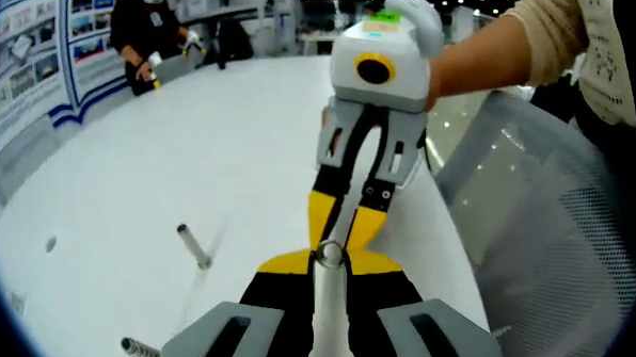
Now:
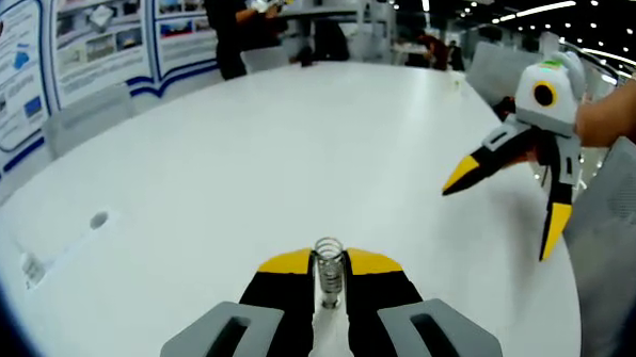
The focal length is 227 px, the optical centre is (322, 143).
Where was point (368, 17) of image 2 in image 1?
[270, 12]
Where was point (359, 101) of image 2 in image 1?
[247, 99]
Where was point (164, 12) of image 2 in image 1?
[77, 33]
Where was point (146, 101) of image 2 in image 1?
[69, 130]
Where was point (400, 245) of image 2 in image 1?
[260, 216]
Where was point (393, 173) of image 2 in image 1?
[262, 158]
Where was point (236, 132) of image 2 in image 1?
[141, 146]
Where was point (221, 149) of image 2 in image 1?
[130, 164]
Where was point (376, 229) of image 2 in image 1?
[241, 206]
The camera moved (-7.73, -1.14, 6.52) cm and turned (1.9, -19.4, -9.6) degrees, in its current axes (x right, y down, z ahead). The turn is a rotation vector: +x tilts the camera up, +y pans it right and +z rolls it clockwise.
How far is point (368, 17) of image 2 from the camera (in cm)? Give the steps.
In image 1: (270, 12)
Lens distortion: too large to triangulate
Depth ≈ 254.4 cm
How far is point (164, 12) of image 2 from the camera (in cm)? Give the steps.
In image 1: (77, 33)
Lens distortion: too large to triangulate
Depth ≈ 141.5 cm
